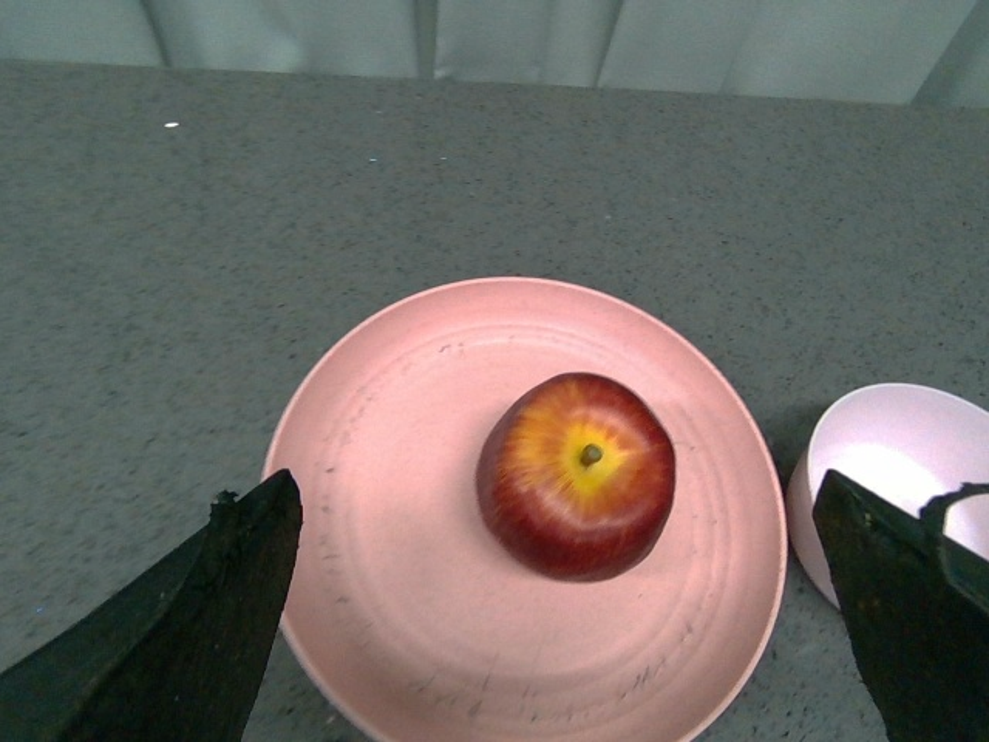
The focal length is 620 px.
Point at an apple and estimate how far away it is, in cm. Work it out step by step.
Position in the image: (578, 462)
Opposite edges: (508, 409), (649, 550)
Apparent size = sqrt((649 - 508)^2 + (550 - 409)^2) = 199 px
Actual size: about 7.3 cm
Depth = focal length * actual size / apparent size = 620 * 7.3 / 199 = 22.7 cm
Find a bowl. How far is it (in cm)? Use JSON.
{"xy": [912, 441], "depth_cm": 30.5}
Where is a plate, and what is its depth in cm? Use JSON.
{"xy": [427, 634], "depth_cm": 25.2}
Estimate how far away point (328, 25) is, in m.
0.43
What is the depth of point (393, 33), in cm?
43.5
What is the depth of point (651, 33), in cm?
43.8
